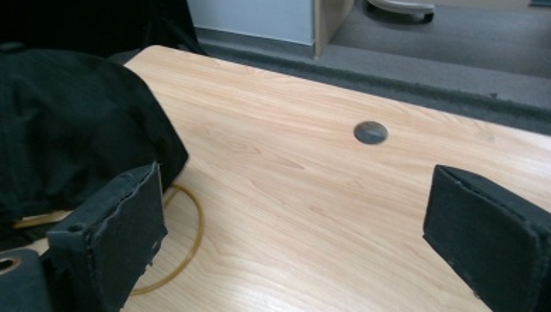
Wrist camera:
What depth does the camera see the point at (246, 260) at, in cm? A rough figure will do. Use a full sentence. Measured from the camera, the point at (246, 260) is 36 cm away.
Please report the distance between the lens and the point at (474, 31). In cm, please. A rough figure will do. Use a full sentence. The z-distance from the camera to the point at (474, 31) is 162 cm.
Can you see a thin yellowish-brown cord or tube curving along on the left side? Yes, a thin yellowish-brown cord or tube curves along on the left side.
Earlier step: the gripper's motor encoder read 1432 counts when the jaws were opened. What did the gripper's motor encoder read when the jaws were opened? The encoder read 1432 counts.
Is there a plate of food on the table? No, there is no plate of food on the table.
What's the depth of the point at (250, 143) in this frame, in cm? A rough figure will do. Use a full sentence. Relative to the camera, the point at (250, 143) sits at a depth of 48 cm.
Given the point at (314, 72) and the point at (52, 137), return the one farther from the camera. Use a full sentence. Between the point at (314, 72) and the point at (52, 137), the more distant from the lens is the point at (314, 72).
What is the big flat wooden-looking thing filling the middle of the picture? A tabletop
